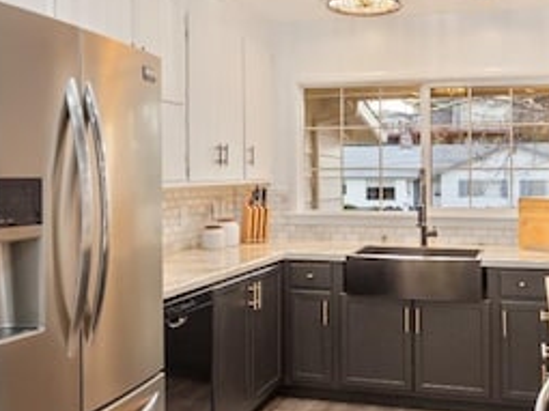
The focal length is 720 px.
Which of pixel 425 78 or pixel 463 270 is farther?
pixel 425 78

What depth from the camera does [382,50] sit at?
15.9ft

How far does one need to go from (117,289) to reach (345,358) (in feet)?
7.81

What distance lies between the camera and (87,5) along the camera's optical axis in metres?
3.15

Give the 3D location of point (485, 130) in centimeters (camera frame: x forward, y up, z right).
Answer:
(472, 49, 139)

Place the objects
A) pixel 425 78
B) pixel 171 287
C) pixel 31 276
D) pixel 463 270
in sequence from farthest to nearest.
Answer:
pixel 425 78
pixel 463 270
pixel 171 287
pixel 31 276

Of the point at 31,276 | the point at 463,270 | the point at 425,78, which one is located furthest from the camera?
the point at 425,78

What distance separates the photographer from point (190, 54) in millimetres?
3976

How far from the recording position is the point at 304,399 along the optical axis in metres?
4.35

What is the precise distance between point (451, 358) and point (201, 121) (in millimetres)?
1888

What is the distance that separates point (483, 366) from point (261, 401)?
4.14 feet

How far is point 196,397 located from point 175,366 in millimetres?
286

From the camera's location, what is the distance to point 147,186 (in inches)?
88.8

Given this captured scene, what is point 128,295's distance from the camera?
2114 mm

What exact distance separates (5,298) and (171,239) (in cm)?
250

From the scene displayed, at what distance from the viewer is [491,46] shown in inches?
180

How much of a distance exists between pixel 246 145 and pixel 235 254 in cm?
76

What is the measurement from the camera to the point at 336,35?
494 cm

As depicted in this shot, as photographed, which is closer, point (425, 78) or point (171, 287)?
point (171, 287)

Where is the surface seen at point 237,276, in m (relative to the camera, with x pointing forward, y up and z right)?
(3.73, -0.37, -0.18)

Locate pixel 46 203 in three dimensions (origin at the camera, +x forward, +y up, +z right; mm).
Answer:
(1801, -4, -529)

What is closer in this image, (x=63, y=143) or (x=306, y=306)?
(x=63, y=143)

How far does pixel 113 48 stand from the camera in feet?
6.86
